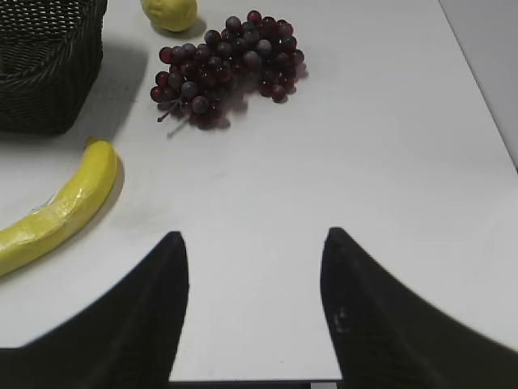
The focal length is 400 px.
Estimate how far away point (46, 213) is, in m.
0.355
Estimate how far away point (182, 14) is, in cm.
53.6
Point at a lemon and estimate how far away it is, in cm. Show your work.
Location: (171, 12)
Endpoints: (146, 17), (197, 17)
Size in the image = 197 - 146 = 51 px
Actual size ~ 6.8 cm
Distance = focal length * actual size / size in the image = 400 * 6.8 / 51 = 53.3 cm
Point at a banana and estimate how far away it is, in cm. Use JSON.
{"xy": [57, 214], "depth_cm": 35.5}
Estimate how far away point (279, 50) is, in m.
0.470
